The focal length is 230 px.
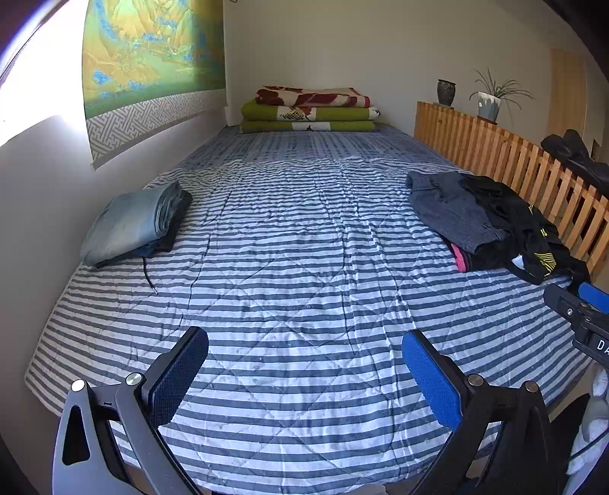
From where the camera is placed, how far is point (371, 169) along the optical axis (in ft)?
2.25

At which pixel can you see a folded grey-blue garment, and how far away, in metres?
[133,223], 0.404 metres

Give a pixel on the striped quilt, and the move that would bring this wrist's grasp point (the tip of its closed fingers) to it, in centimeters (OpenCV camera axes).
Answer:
(305, 248), offset (0.1, -5.4, 28.0)

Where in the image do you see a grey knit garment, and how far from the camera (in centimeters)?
(449,211), 42.5 centimeters

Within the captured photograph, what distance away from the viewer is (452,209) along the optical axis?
42.7cm

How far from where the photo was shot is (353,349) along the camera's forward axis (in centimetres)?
26.8

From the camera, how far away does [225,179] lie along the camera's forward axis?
0.67 m

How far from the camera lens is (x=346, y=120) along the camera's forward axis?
3.814 ft

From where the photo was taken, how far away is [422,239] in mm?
423

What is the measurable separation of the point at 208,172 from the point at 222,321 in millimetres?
625

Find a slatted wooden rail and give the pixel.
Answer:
(514, 160)

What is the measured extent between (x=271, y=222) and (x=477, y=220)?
1.444ft

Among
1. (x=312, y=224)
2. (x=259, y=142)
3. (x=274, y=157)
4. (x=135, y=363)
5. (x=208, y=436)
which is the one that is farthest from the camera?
(x=259, y=142)

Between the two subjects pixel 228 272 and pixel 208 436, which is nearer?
pixel 208 436

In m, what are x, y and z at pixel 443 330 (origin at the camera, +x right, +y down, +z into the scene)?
(0.194, 0.100, 0.275)

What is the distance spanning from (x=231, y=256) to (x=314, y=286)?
0.16 metres

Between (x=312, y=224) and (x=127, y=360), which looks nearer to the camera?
(x=127, y=360)

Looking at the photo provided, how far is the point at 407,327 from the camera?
285 mm

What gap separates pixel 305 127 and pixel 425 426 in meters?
1.38

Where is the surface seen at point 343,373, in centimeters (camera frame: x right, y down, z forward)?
(4.6, 13.3, 24.7)

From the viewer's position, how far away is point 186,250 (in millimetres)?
418
